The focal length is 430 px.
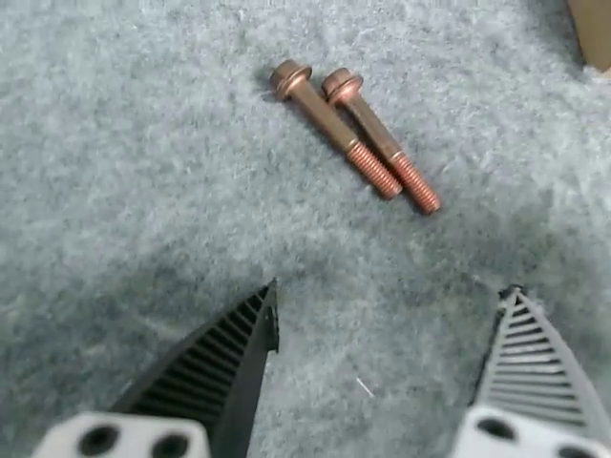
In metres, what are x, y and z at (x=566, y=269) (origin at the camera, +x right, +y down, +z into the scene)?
(0.116, 0.018, 0.193)

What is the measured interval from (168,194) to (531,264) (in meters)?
0.159

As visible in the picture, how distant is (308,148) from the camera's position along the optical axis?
0.193m

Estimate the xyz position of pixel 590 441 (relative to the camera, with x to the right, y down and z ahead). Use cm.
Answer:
(4.5, 3.4, 6.8)

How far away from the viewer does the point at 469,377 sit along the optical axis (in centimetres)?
17.0

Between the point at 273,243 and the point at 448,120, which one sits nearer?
the point at 273,243

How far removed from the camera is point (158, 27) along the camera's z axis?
0.663 feet

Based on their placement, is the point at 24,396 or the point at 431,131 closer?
the point at 24,396

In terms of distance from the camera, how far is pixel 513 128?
8.46 inches

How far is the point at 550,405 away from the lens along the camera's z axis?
8.0cm

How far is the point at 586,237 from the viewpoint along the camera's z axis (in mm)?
200

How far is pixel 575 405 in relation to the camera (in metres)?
0.078

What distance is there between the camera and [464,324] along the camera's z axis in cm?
17.7

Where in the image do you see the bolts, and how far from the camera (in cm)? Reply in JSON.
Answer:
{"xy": [343, 134], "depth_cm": 18.7}

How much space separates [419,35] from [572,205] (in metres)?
0.114

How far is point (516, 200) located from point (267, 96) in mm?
125

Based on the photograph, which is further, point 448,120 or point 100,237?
point 448,120

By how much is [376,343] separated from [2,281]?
13.9 centimetres
